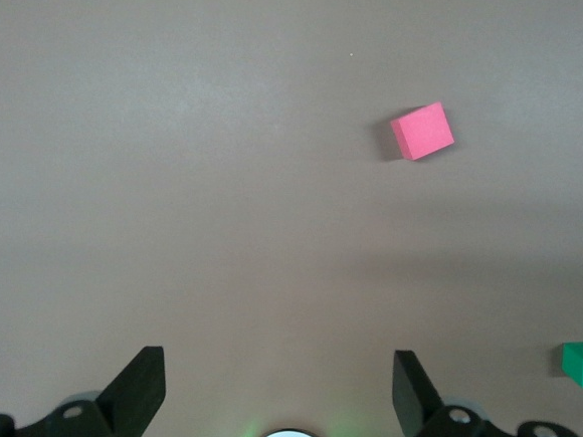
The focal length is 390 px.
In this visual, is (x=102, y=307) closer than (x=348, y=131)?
No

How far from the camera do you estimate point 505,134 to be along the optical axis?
1.856 feet

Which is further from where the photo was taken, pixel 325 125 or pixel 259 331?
pixel 259 331

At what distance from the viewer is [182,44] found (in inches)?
22.82

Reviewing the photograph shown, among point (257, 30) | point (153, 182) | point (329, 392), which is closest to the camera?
point (257, 30)

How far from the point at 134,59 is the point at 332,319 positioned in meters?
0.508

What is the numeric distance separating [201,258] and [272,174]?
182 millimetres

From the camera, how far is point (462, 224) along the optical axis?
0.595m

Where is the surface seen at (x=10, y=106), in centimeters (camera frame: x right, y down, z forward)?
(-43.6, -17.3, 61.7)

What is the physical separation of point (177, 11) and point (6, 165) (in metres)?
0.368

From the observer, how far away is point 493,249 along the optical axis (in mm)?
599

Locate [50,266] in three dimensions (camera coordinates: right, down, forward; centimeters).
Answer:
(-40.6, 8.2, 66.4)

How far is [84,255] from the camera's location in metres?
0.655

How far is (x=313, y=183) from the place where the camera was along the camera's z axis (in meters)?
0.602

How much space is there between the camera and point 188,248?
0.638 metres

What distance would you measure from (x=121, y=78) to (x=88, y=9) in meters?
0.105

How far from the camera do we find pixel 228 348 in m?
0.666

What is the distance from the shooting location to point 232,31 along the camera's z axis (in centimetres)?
57.0

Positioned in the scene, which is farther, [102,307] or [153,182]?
[102,307]

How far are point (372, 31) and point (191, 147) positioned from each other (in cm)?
31.6

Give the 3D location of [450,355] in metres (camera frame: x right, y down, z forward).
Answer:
(0.267, 0.229, 0.637)

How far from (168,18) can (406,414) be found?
611 millimetres

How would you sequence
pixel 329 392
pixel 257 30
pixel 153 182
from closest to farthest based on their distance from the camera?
pixel 257 30, pixel 153 182, pixel 329 392
